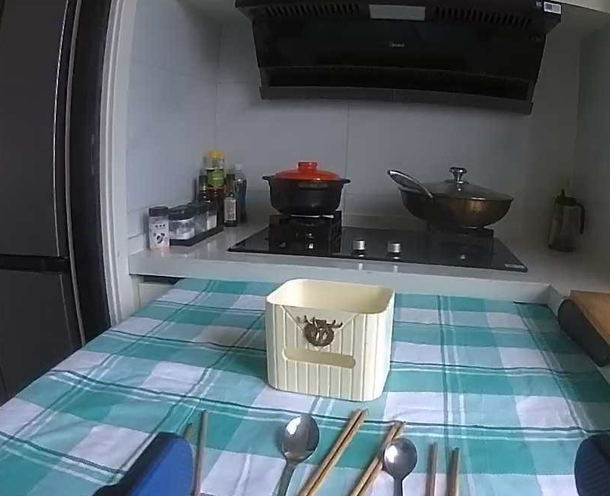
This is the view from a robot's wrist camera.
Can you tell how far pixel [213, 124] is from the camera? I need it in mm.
The range from the camera to pixel [213, 124] is 1624 mm.
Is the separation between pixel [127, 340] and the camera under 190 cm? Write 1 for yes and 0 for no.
1
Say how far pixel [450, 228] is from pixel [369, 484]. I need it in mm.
The direct distance between pixel [450, 228] and pixel [369, 484] works out to 892 mm.
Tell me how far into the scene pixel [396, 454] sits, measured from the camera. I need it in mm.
Along the camera's viewing axis, pixel [396, 454] is 447 mm out.
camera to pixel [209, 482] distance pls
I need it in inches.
Pixel [209, 482] sits 16.8 in from the camera.
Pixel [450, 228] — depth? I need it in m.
Looking through the camera, pixel [450, 228] is about 1.195 m away.
